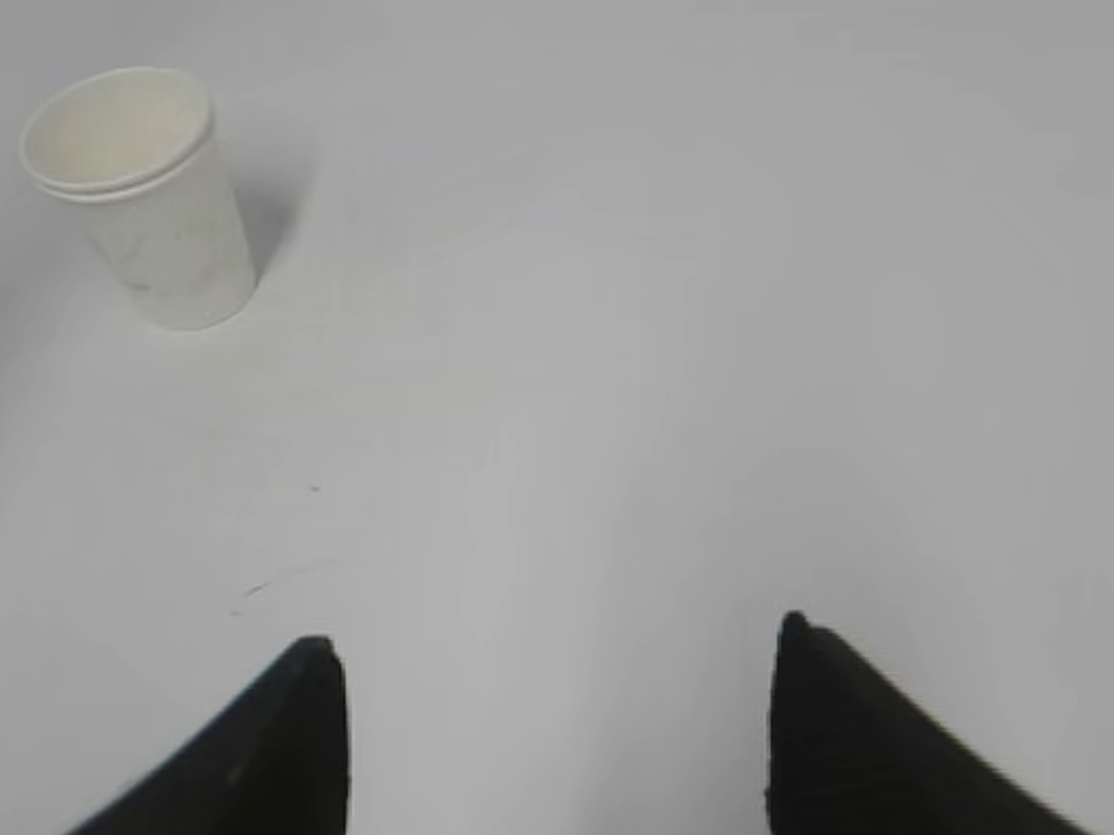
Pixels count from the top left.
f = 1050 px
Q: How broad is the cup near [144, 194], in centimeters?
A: 6.4
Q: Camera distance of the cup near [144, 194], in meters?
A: 0.397
